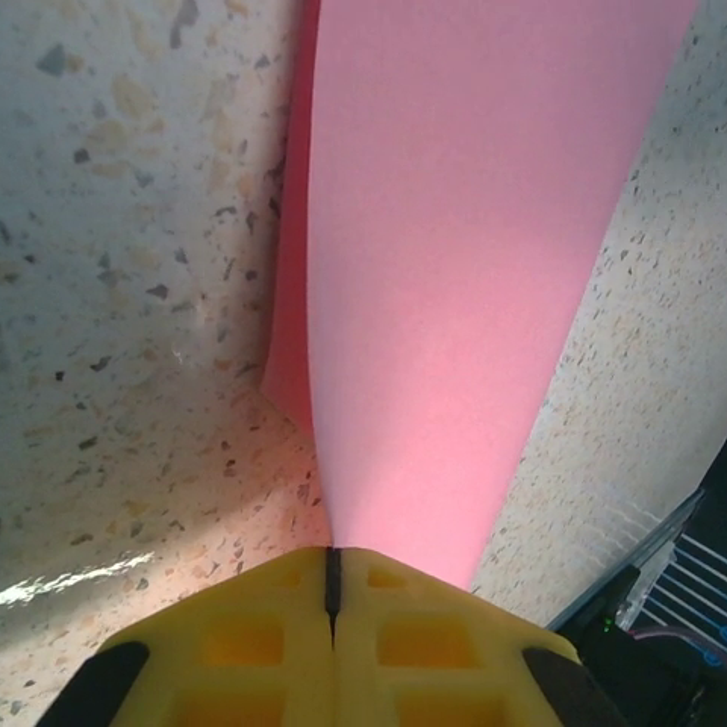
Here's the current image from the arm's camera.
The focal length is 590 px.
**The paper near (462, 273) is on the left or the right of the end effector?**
Right.

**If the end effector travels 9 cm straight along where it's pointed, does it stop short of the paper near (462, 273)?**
No.

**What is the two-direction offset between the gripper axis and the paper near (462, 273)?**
Right 2.3 cm and up 3.8 cm.

